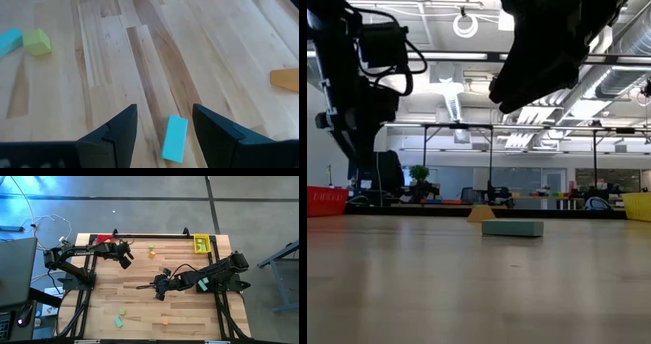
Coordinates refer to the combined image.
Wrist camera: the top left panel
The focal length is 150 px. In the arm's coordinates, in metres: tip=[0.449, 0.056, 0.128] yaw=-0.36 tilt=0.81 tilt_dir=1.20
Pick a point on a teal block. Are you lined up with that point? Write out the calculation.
Teal block: at (174, 139)
Going straight down, the gripper lands at: (158, 134)
Error right in the image ~ 0.023 m
Error up in the image ~ -0.007 m
Image right, in the arm's axes = (cos(yaw), sin(yaw)) = (cos(-0.36), sin(-0.36)) = (0.936, -0.352)
Image up, in the arm's axes = (-sin(yaw), cos(yaw)) = (0.352, 0.936)
Move = error right * image right + error up * image up = 0.023 * (0.936, -0.352) + (-0.007) * (0.352, 0.936) = (0.019, -0.015) m
Target = tip + move = (0.449, 0.056) + (0.019, -0.015) = (0.468, 0.041) m
Distance to move = sqrt(0.019**2 + (-0.015)**2) = 0.024 m
Lined up (within 0.02 m)? 0.024 >= 0.02, so no
